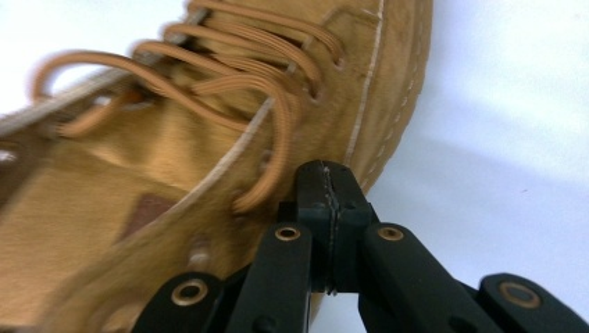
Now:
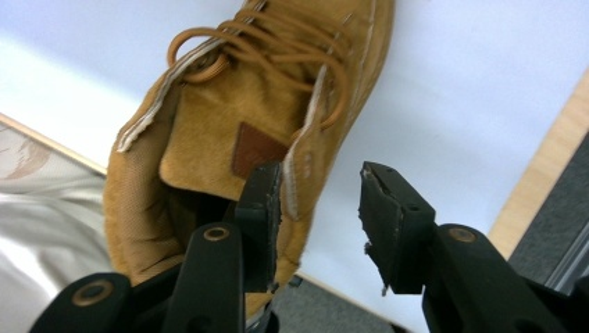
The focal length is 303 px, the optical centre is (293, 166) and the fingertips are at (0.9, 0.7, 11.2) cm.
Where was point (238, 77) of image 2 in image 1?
[160, 121]
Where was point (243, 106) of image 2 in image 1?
[158, 166]
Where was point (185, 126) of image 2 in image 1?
[23, 213]
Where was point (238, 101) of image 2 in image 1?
[151, 160]
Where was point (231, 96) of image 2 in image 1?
[142, 152]
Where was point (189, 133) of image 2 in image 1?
[24, 225]
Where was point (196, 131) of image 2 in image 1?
[41, 218]
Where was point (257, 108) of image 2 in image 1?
[181, 169]
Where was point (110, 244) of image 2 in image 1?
out of view
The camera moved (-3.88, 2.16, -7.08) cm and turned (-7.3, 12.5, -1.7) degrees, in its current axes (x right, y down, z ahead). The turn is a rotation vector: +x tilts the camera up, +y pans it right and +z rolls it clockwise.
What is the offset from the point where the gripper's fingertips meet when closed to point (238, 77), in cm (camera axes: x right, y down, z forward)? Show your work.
Match in image 1: (160, 121)
Lens distortion: small
Corrected for the turn = (160, 121) rotated by (7.3, -12.5, 1.7) degrees = (68, 66)
Parallax in x = 68 - 238 = -170 px
Pixels from centre = 68 - 293 = -225 px
Depth = (focal length * move right - pixels from centre * move ahead) / parallax = (303 * (-3.88) - (-225) * (-7.08)) / (-170) = (-1175.64 - 1593) / (-170) = -2768.64 / (-170) = 16.3 cm
Right of the camera = (x - centre x) * depth / focal length = (238 - 293) * 16.3 / 303 = -3.0 cm
Down from the camera = (y - centre y) * depth / focal length = (77 - 166) * 16.3 / 303 = -4.8 cm
From the fingertips = (right, down, depth) - fingertips = (-3.0, -4.8, 16.3) - (0.9, 0.7, 11.2) = (-3.9, -5.5, 5.1) cm
Would closing now pinch that exact spot? no
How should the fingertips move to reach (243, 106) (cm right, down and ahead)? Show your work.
Match in image 1: (158, 166)
Lens distortion: small
Corrected for the turn = (158, 166) rotated by (7.3, -12.5, 1.7) degrees = (67, 119)
Parallax in x = 67 - 243 = -176 px
Pixels from centre = 67 - 293 = -226 px
Depth = (focal length * move right - pixels from centre * move ahead) / parallax = (303 * (-3.88) - (-226) * (-7.08)) / (-176) = (-1175.64 - 1600.08) / (-176) = -2775.72 / (-176) = 15.8 cm
Right of the camera = (x - centre x) * depth / focal length = (243 - 293) * 15.8 / 303 = -2.6 cm
Down from the camera = (y - centre y) * depth / focal length = (106 - 166) * 15.8 / 303 = -3.1 cm
From the fingertips = (right, down, depth) - fingertips = (-2.6, -3.1, 15.8) - (0.9, 0.7, 11.2) = (-3.5, -3.8, 4.6) cm
Would closing now pinch that exact spot? no
